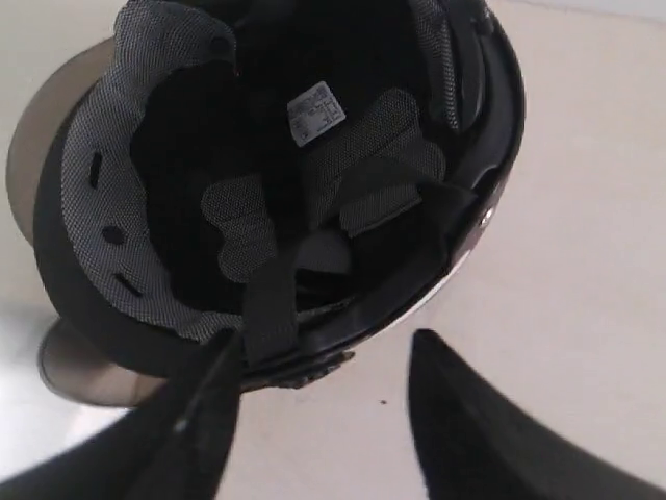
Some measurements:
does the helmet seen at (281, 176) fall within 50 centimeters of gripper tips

yes

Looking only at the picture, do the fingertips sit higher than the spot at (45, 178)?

no

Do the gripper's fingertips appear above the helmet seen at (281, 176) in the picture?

no

